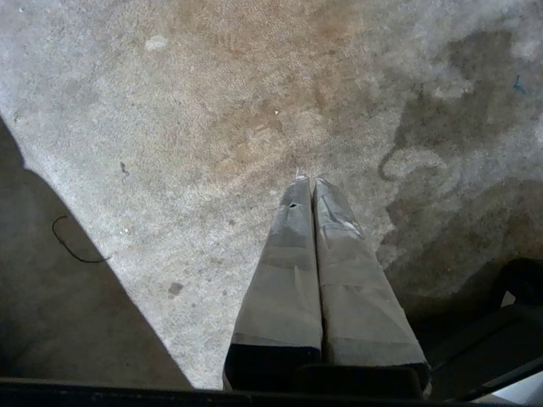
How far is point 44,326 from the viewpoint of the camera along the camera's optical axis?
0.565 meters

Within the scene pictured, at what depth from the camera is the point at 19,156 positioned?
0.506m

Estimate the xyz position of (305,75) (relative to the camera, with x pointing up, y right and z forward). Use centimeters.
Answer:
(16.1, 4.3, 46.4)

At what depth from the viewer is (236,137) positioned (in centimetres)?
48.6

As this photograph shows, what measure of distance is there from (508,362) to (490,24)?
0.383 meters

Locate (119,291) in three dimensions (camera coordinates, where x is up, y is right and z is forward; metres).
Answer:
(-0.131, -0.226, 0.546)

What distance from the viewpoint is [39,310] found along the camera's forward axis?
558 mm

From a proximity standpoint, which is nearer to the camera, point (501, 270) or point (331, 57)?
point (331, 57)

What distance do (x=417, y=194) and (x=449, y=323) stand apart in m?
0.199

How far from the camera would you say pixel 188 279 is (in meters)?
0.536

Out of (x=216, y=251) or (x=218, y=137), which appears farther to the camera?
(x=216, y=251)

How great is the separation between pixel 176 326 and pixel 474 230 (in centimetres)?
45.2

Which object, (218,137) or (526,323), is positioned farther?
(218,137)

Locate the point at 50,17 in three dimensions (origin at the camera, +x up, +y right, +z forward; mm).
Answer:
(233, -277, 463)

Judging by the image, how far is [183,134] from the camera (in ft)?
1.603

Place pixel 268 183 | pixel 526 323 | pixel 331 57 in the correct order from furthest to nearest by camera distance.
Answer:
pixel 268 183, pixel 331 57, pixel 526 323

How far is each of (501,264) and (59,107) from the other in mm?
642

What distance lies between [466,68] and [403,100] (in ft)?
0.279

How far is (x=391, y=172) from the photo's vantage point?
1.597 feet

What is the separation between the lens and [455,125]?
1.540ft

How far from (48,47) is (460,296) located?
652 mm

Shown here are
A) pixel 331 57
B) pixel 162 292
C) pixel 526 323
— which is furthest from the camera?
pixel 162 292

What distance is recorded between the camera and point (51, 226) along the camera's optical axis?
52.7 cm
